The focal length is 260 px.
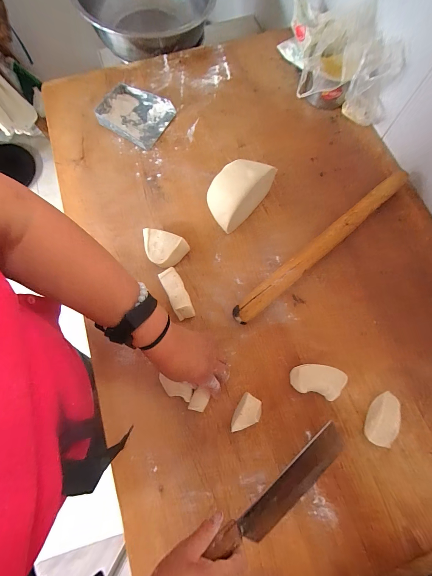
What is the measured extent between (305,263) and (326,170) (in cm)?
26.6

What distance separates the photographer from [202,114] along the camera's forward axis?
2.191ft

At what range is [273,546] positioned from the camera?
397mm

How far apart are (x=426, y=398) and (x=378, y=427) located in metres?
0.134

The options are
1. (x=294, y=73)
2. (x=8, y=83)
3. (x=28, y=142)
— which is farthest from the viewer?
(x=28, y=142)

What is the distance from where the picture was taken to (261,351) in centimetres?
47.9

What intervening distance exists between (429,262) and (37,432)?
27.19 inches

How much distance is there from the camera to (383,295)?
1.698ft

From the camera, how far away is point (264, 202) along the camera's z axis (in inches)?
22.73

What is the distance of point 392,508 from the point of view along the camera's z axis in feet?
1.352

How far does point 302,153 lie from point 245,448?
64.6cm

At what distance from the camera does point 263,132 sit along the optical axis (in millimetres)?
635

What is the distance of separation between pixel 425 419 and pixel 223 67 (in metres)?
0.907

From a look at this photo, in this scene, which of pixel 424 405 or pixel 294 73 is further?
pixel 294 73

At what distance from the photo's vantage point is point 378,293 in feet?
1.697

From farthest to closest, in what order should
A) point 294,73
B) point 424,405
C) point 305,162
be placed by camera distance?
1. point 294,73
2. point 305,162
3. point 424,405

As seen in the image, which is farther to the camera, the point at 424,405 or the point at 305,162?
the point at 305,162

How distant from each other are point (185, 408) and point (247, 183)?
0.429 m

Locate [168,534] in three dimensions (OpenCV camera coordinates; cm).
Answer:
(-7.1, 37.1, 39.5)

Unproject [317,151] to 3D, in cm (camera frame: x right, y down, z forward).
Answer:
(24.4, -32.8, 62.9)

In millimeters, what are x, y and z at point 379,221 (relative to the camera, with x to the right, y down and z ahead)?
(343, -140, 551)

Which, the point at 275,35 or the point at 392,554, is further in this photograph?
the point at 275,35

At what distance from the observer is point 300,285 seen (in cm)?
51.1
